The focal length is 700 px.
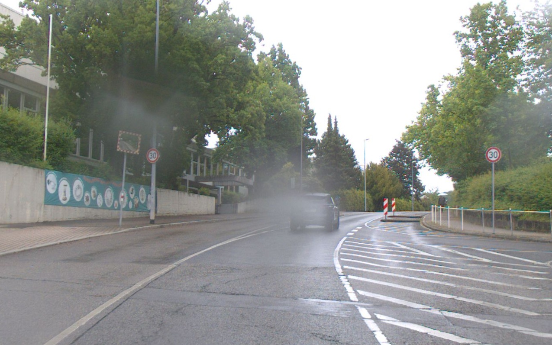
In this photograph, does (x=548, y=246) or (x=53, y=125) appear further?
(x=53, y=125)

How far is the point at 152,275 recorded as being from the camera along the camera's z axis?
12.2 m

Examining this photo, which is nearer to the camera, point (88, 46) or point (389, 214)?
point (88, 46)

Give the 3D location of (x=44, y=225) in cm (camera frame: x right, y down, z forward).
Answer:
(-875, 192, 2629)

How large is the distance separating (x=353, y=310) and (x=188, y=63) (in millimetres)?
26472

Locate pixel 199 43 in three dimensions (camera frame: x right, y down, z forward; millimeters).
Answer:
(-3799, -6049, 34561)

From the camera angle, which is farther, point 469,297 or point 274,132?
point 274,132

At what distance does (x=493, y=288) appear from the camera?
10991mm

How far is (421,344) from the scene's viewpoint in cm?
675

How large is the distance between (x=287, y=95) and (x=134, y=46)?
2814 cm

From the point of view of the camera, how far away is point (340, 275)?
490 inches

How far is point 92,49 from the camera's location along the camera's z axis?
3288 centimetres

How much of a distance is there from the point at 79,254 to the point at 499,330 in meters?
11.2

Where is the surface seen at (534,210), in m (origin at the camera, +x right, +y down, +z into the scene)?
(11.12, 1.56, 30.29)

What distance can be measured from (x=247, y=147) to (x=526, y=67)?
27954 millimetres

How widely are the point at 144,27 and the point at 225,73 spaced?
5.53 metres

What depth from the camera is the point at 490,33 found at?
4897 cm

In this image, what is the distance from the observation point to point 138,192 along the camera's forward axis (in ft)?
126

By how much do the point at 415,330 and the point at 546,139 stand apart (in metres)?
31.4

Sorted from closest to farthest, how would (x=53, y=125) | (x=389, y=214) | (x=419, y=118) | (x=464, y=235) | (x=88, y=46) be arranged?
(x=464, y=235) → (x=53, y=125) → (x=88, y=46) → (x=389, y=214) → (x=419, y=118)

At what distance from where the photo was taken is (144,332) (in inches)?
289

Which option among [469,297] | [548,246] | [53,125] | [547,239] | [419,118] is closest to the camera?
[469,297]

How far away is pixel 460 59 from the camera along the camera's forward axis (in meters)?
50.3
